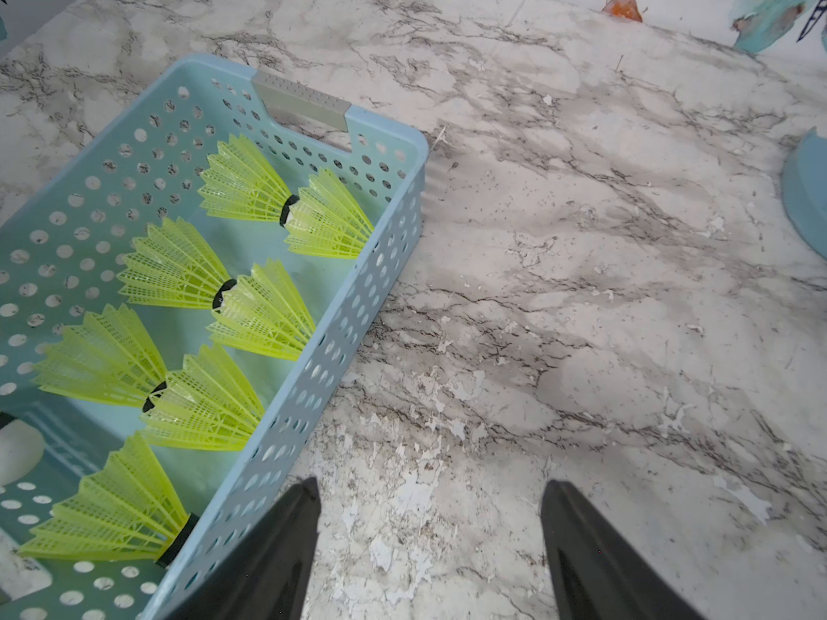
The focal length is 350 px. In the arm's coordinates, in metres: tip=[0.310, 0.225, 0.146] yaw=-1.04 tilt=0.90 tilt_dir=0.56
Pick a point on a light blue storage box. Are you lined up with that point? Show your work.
Light blue storage box: pixel (41, 272)
Spot straight below the gripper: (429, 491)
Offset right in the image ≈ -0.240 m
Offset up in the image ≈ 0.114 m
Image right, in the arm's axes = (cos(yaw), sin(yaw)) = (cos(-1.04), sin(-1.04)) = (0.506, -0.862)
Image up, in the arm's axes = (-sin(yaw), cos(yaw)) = (0.862, 0.506)
Move = offset right × image right + offset up × image up = -0.240 × (0.506, -0.862) + 0.114 × (0.862, 0.506) = (-0.023, 0.265) m
Goal = tip + move = (0.310, 0.225) + (-0.023, 0.265) = (0.287, 0.490) m
Length of the move = √((-0.023)² + 0.265²) = 0.266 m
Lined up (within 0.02 m)? 0.266 ≥ 0.02, so no
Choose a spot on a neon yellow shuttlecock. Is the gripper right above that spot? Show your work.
Neon yellow shuttlecock: pixel (330, 229)
Spot straight below the gripper: (429, 491)
Offset right in the image ≈ -0.068 m
Offset up in the image ≈ 0.156 m
Image right, in the arm's axes = (cos(yaw), sin(yaw)) = (cos(-1.04), sin(-1.04)) = (0.506, -0.862)
Image up, in the arm's axes = (-sin(yaw), cos(yaw)) = (0.862, 0.506)
Move = offset right × image right + offset up × image up = -0.068 × (0.506, -0.862) + 0.156 × (0.862, 0.506) = (0.100, 0.138) m
Goal = tip + move = (0.310, 0.225) + (0.100, 0.138) = (0.410, 0.363) m
Length of the move = √(0.100² + 0.138²) = 0.170 m
Lined up (within 0.02 m)? 0.170 ≥ 0.02, so no
